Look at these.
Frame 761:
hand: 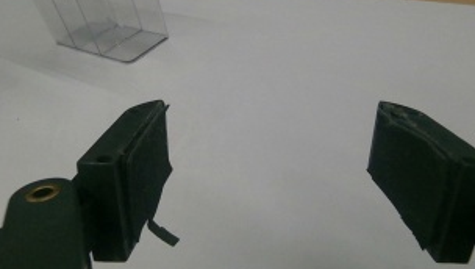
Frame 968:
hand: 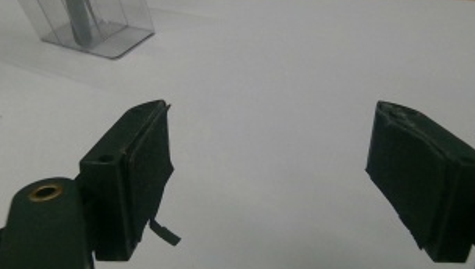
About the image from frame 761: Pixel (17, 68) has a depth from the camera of 342 millimetres.
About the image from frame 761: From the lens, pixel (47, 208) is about 63 millimetres away.
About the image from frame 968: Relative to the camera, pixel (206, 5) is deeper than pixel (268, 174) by 186 millimetres.
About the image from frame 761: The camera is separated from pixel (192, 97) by 267 millimetres.
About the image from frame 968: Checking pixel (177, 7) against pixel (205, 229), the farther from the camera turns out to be pixel (177, 7).
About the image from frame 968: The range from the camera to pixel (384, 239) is 159 millimetres.
